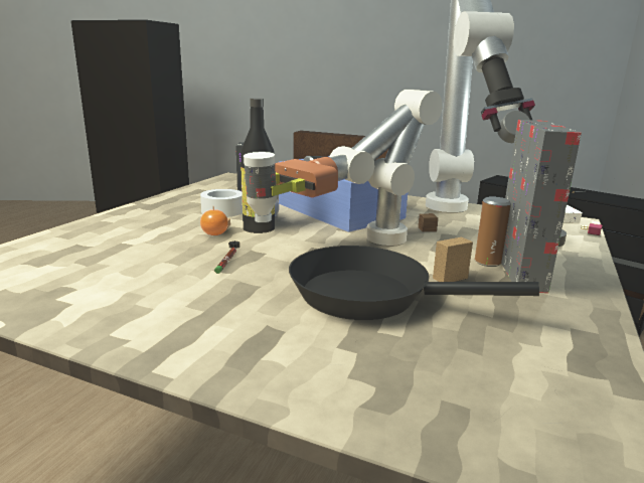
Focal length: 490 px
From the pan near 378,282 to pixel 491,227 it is 0.258 m.
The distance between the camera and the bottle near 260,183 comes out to 0.870 m.
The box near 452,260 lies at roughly 0.896 m from the camera.
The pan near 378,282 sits 0.896 m from the camera.
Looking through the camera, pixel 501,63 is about 1.016 m away.
